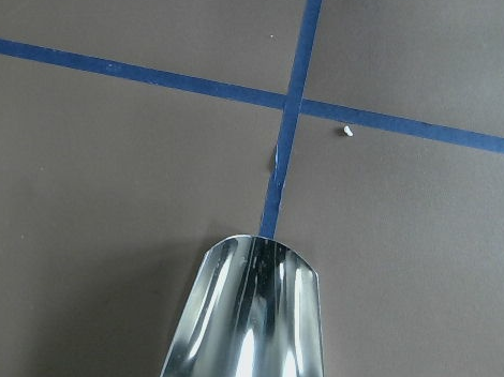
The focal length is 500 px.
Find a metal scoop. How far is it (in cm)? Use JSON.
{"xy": [243, 359], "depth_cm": 29.0}
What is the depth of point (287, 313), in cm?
30.0
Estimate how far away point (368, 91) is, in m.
0.324
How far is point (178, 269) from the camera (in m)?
0.321
